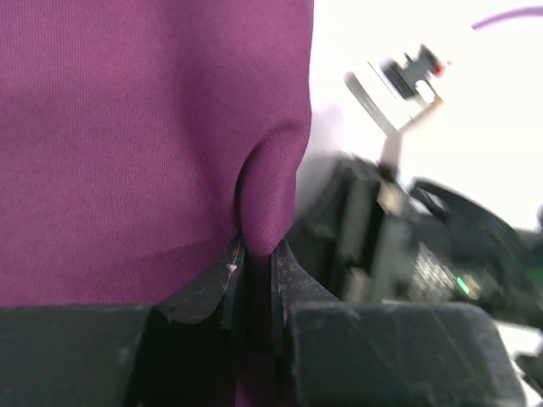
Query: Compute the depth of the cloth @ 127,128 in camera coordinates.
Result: 14.4 centimetres
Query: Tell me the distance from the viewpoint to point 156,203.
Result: 14.8 centimetres
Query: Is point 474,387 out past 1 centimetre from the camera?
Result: yes
